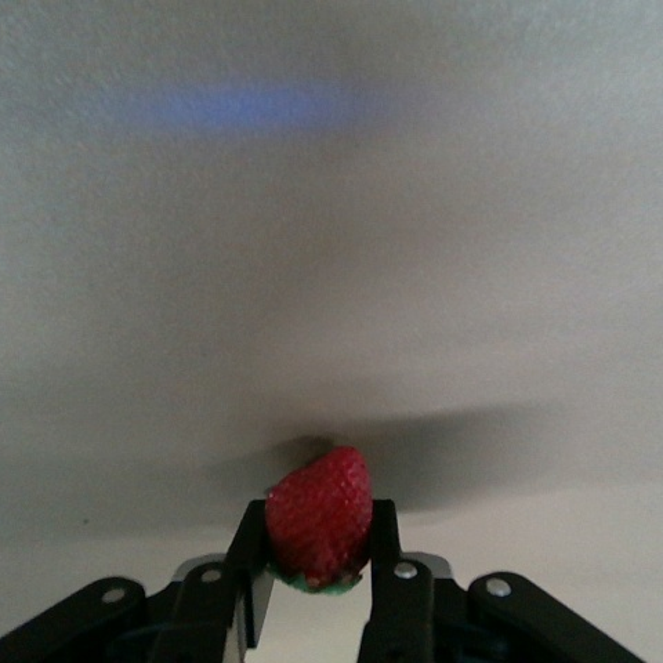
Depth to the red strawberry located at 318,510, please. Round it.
Estimated at 0.13 meters.
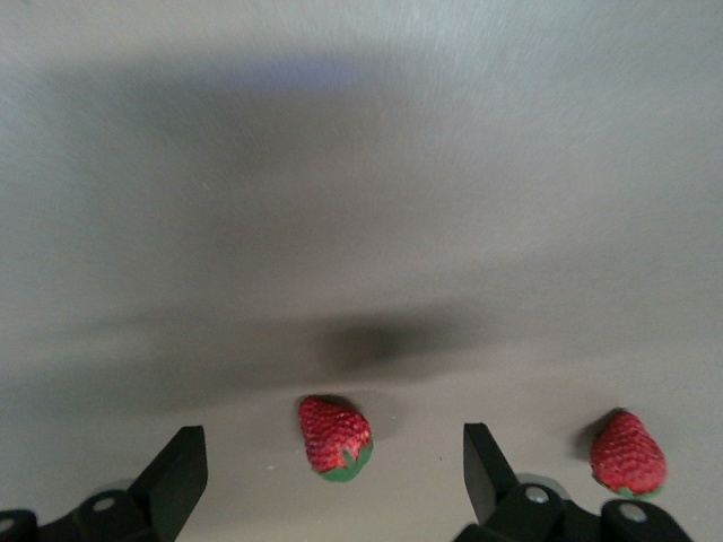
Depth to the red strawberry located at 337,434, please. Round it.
Estimated at 0.19 meters.
